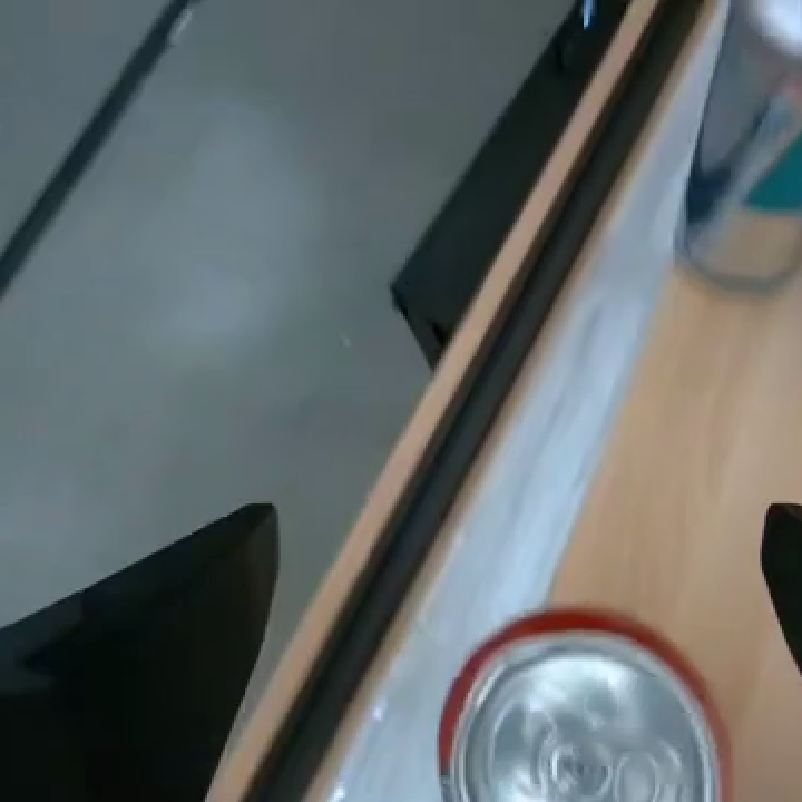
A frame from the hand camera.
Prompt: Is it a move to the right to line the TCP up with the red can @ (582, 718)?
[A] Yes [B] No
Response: [A]

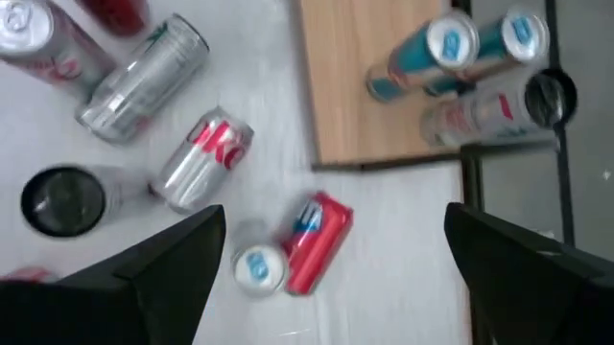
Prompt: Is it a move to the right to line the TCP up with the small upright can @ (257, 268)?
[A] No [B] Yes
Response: [A]

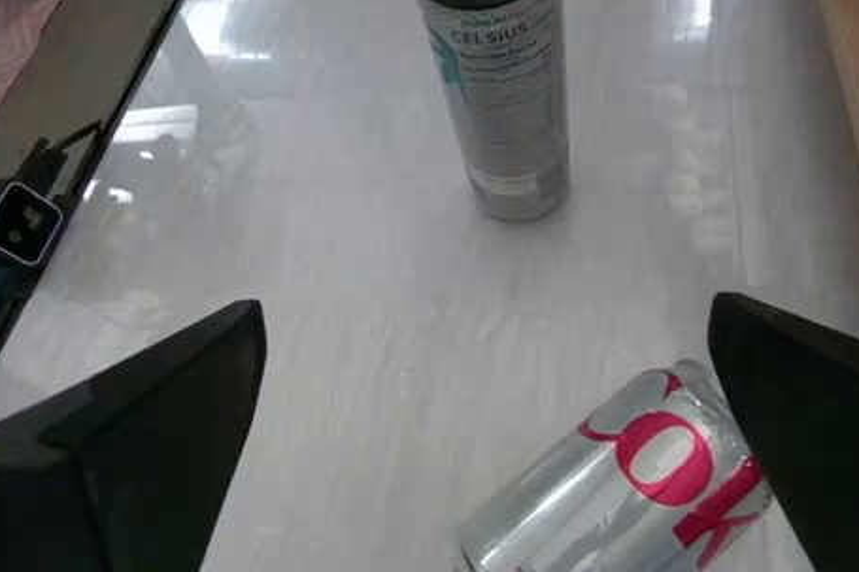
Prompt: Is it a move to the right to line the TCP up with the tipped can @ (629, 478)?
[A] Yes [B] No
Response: [A]

